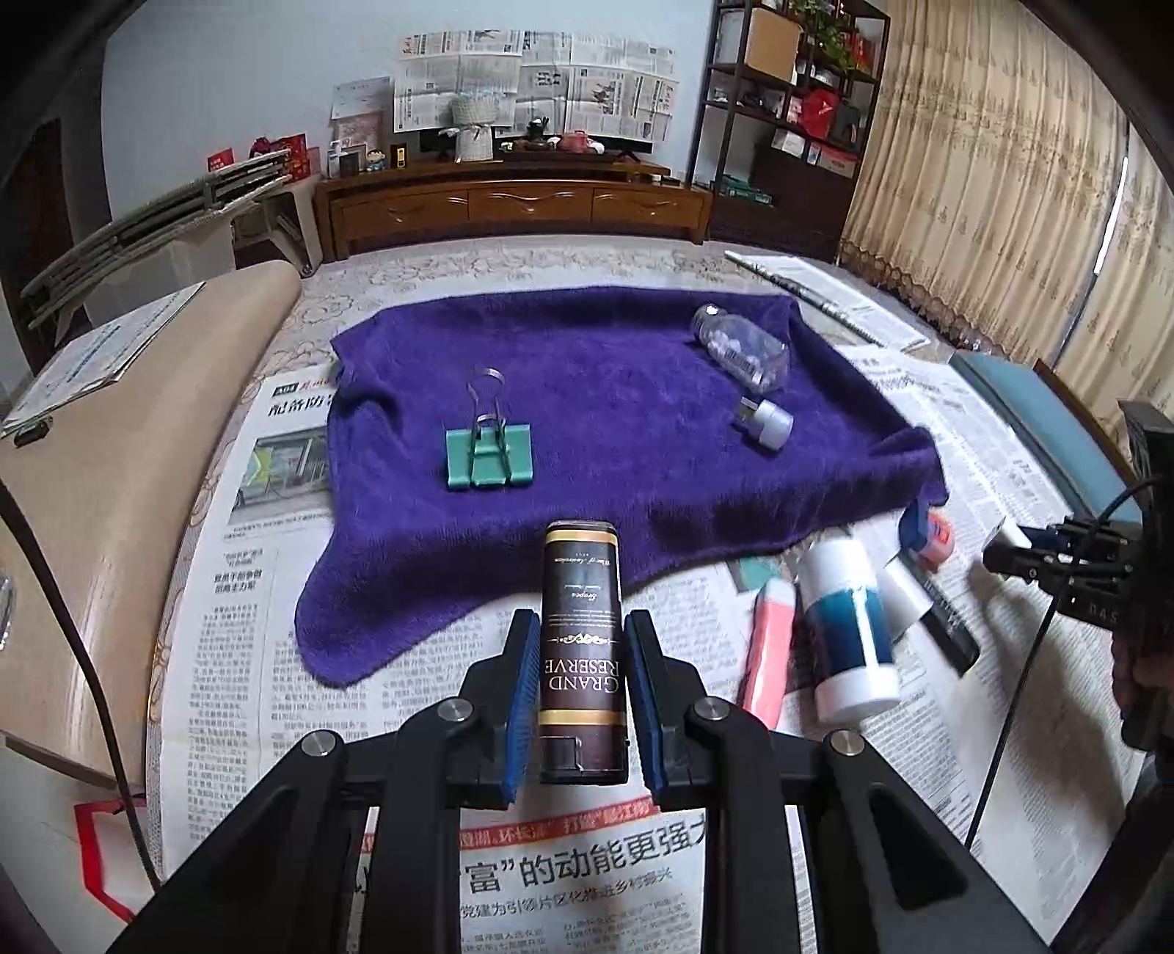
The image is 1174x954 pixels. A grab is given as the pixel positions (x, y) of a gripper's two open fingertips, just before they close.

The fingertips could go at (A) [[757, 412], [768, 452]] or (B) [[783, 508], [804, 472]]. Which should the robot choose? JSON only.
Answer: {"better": "A", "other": "misses"}

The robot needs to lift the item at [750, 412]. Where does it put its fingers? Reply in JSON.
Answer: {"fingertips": [[705, 412], [814, 458]]}

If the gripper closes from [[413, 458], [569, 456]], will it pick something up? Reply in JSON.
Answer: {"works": true}

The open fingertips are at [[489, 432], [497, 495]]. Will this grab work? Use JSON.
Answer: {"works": true}

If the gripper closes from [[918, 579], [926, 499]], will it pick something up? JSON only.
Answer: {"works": false, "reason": "blocked"}

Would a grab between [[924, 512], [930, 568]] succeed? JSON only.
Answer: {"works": true}

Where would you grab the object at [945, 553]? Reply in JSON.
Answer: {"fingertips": [[893, 521], [958, 561]]}

